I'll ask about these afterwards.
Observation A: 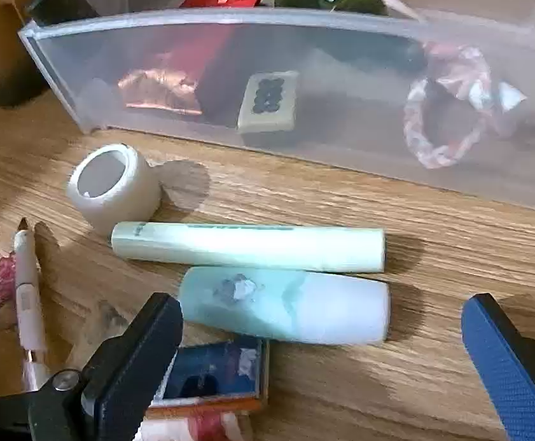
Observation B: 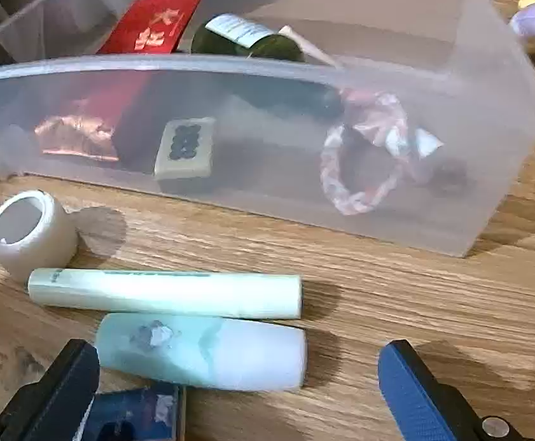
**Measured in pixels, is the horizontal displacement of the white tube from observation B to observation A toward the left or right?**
right

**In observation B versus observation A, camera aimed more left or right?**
right

